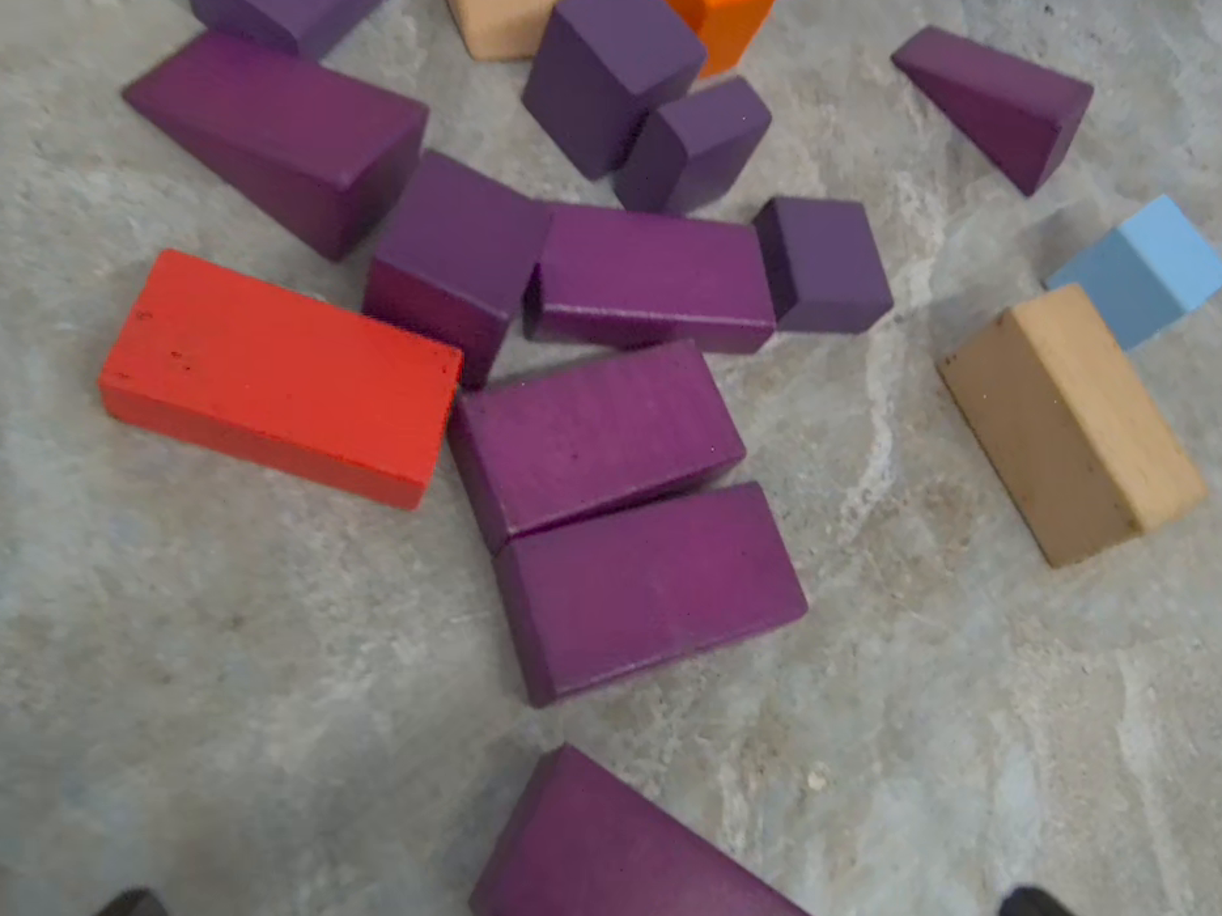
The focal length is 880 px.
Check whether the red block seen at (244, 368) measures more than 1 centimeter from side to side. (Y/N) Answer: Y
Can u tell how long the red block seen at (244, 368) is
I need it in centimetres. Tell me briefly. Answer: Best guess, 5.9 centimeters.
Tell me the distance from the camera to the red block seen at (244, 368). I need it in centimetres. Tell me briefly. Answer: Close to 16.3 centimeters.
